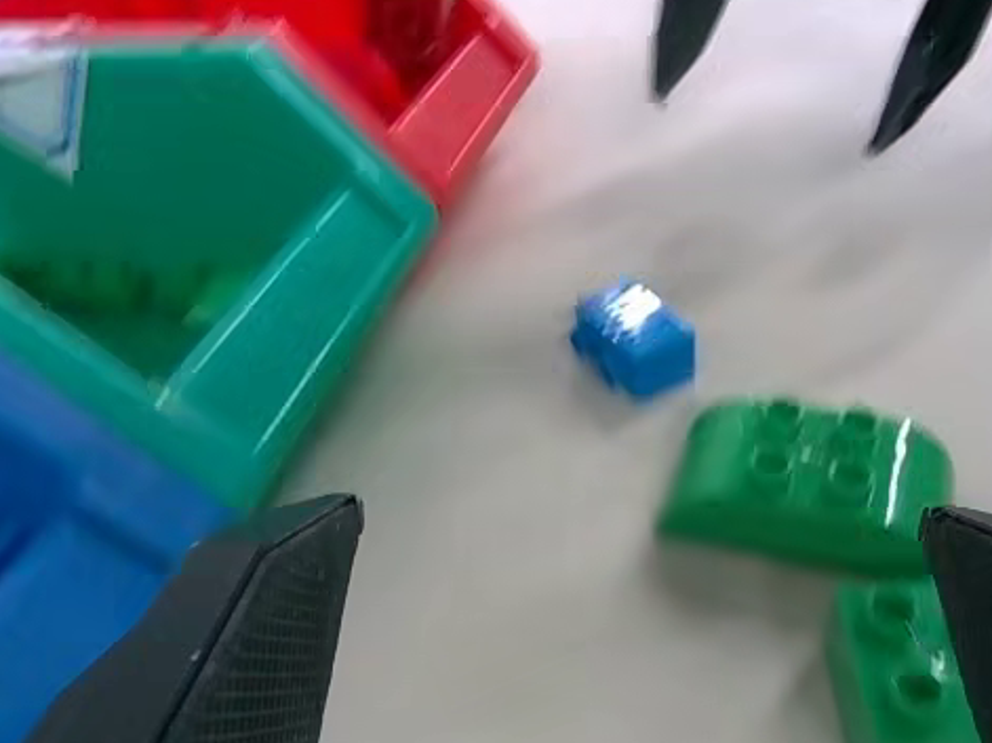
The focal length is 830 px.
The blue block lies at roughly 22.6 cm from the camera.
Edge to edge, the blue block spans 3.7 cm.
